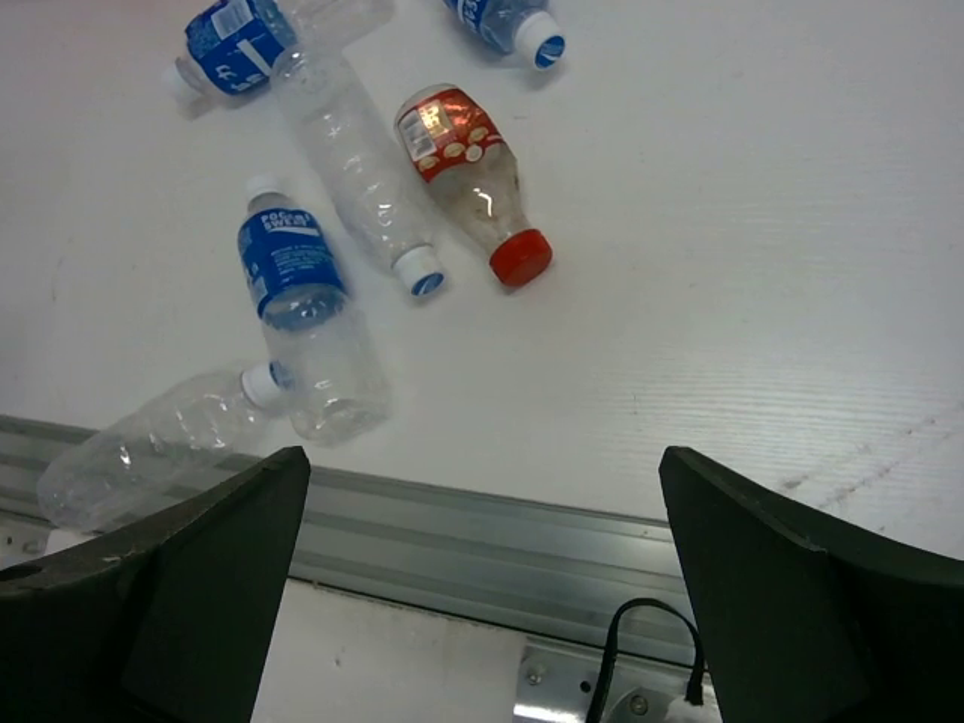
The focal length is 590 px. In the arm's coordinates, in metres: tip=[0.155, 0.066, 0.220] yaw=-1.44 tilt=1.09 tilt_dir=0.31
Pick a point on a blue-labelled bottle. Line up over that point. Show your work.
Blue-labelled bottle: pixel (326, 369)
Going straight down, the gripper lands at: (605, 481)
Offset right in the image ≈ -0.204 m
Offset up in the image ≈ 0.085 m
Image right, in the arm's axes = (cos(yaw), sin(yaw)) = (cos(-1.44), sin(-1.44)) = (0.130, -0.991)
Image up, in the arm's axes = (-sin(yaw), cos(yaw)) = (0.991, 0.130)
Move = offset right × image right + offset up × image up = -0.204 × (0.130, -0.991) + 0.085 × (0.991, 0.130) = (0.058, 0.213) m
Target = tip + move = (0.155, 0.066) + (0.058, 0.213) = (0.213, 0.279) m
Length of the move = √(0.058² + 0.213²) = 0.221 m
Lined up to begin with (within 0.02 m)? 0.221 ≥ 0.02, so no
